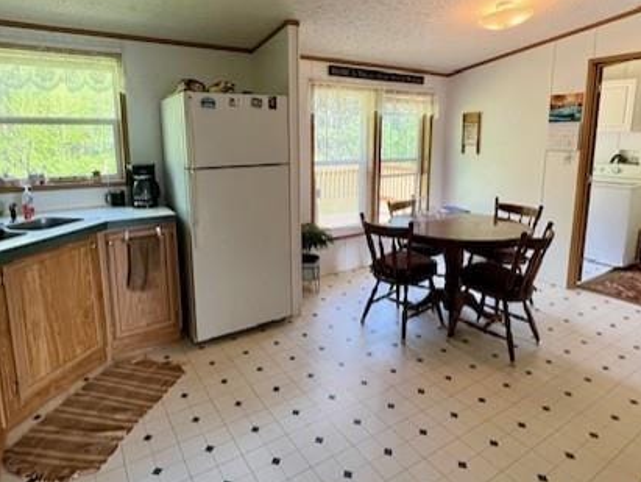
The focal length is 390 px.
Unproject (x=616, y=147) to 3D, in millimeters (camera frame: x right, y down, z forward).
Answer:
(3589, -1161, 4667)

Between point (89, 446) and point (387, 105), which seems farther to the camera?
point (387, 105)

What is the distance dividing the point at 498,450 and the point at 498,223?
5.45 ft

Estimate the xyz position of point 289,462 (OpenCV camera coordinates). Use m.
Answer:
(-0.14, 0.99, 1.92)

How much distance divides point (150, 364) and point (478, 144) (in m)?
3.84

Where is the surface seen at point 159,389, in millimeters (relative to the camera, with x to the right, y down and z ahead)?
(-941, 845, 2415)

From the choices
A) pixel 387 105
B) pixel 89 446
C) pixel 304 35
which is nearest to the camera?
pixel 89 446

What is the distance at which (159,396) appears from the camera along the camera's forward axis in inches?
92.5

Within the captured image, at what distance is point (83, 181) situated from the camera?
290 cm

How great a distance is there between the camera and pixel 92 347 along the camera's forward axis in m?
2.51

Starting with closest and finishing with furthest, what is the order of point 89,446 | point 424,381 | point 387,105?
1. point 89,446
2. point 424,381
3. point 387,105

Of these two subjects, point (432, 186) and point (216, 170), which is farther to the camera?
point (432, 186)

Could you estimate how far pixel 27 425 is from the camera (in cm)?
214

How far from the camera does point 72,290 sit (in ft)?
7.61

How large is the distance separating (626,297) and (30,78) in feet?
16.8

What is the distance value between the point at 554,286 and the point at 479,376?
1.90m

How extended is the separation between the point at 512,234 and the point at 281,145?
1.73 metres

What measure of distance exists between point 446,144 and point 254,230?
300 cm

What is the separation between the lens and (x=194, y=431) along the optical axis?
2108 mm

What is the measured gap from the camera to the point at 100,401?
2.31 meters

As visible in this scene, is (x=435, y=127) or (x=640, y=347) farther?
(x=435, y=127)

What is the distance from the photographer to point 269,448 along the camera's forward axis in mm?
2000

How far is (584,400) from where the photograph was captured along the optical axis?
91.1 inches
